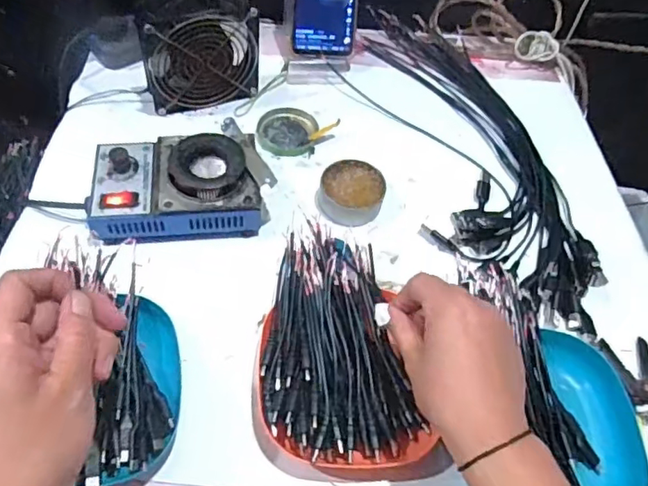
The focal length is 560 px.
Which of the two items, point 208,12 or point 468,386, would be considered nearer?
point 468,386

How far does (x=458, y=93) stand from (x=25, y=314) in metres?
0.535

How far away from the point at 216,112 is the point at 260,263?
0.654 feet

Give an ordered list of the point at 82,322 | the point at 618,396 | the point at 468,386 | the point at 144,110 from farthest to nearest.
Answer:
the point at 144,110 → the point at 618,396 → the point at 468,386 → the point at 82,322

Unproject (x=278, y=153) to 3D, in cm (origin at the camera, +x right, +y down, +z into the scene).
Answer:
(-5.0, -9.7, 59.7)

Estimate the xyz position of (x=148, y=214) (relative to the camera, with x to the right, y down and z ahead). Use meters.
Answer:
(-0.153, -0.025, 0.482)

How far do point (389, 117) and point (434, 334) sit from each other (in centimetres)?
34.0

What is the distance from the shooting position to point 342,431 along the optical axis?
0.401 meters

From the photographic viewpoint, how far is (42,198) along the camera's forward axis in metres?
0.530

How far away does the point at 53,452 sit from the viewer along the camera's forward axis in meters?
0.276

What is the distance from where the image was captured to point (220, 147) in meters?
0.508

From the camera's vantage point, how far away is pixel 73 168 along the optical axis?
55.1 centimetres

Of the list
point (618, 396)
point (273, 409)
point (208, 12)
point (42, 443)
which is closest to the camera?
point (42, 443)

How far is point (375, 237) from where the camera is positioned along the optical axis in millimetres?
537

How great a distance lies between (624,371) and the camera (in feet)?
1.568

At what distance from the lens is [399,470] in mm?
411

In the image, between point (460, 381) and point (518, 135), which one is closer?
point (460, 381)

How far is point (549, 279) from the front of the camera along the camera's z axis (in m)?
0.517

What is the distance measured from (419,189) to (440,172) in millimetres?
34

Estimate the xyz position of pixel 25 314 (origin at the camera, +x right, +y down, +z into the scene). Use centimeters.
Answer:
(-15.9, 3.8, 29.5)

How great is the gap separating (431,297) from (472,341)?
1.46 inches

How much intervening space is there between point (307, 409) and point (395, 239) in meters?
0.202

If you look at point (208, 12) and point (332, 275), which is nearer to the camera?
point (332, 275)
